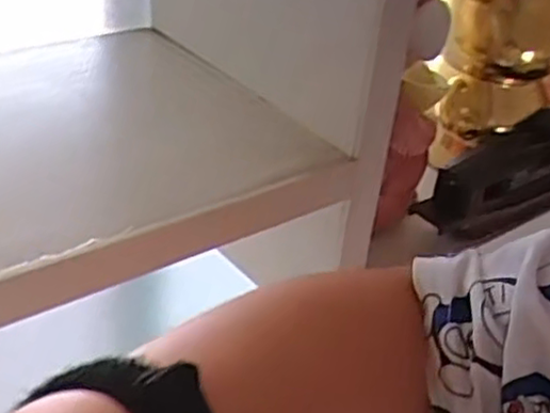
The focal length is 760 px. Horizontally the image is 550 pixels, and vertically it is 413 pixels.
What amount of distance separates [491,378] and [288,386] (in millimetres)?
73

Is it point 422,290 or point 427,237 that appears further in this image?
point 427,237

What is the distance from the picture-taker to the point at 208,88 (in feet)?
1.472

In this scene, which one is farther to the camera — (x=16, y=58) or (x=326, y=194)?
(x=16, y=58)

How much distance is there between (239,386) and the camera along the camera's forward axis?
0.263 m

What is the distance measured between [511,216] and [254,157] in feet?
0.741

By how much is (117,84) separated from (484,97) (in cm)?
26.6

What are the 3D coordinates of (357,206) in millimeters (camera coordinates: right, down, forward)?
(43, 0, 398)

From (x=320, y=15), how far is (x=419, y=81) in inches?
3.39

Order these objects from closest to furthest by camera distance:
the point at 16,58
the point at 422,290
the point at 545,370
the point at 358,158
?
the point at 545,370 → the point at 422,290 → the point at 358,158 → the point at 16,58

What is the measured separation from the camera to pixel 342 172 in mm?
384

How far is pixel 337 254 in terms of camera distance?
410 mm

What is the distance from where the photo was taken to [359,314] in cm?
28.5

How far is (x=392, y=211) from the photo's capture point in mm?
513

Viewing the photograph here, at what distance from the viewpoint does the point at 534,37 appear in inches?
20.87

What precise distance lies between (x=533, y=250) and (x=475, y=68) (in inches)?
11.69

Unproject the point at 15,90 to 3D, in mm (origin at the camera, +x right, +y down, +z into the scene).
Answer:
(-140, -63, 416)

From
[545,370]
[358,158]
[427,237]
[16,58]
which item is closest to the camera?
[545,370]

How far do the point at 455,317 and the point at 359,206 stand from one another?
123 millimetres

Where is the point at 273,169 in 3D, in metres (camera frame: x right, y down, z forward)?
(-0.001, -0.018, 0.367)

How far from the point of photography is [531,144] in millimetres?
521

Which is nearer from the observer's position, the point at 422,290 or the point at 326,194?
the point at 422,290

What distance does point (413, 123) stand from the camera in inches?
18.80
